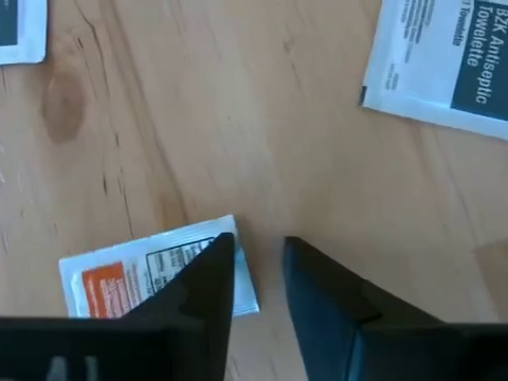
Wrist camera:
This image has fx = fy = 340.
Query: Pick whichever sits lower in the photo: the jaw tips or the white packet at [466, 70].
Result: The jaw tips are lower in the photo.
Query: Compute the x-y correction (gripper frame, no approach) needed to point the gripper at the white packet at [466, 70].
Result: 0.062 metres to the right and 0.055 metres up, then it's aligned.
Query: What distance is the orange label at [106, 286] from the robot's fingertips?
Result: 0.056 metres away.
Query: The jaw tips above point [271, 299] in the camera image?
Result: Yes.
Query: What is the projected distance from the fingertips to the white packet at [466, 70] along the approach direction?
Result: It's 0.016 metres.
